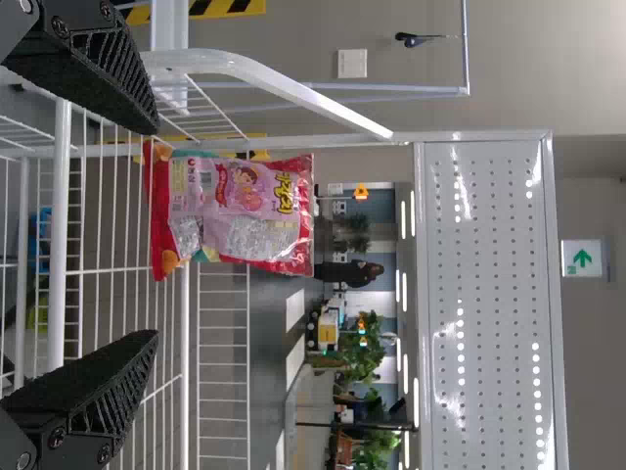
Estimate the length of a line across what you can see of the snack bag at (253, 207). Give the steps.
Real size ≈ 20.4 cm
Edges: (153, 211), (308, 206)
Size in pixels = √((308 − 153)² + (211 − 206)²) = 155 px
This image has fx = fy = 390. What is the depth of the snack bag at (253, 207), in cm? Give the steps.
Depth = focal length × real size ÷ size in pixels = 390 × 20.4 ÷ 155 = 51.3 cm
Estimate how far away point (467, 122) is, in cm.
152.1
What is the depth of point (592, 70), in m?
1.466
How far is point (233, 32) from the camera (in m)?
1.684
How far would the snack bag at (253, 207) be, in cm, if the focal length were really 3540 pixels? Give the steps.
Depth = focal length × real size ÷ size in pixels = 3540 × 20.4 ÷ 155 = 465.9 cm
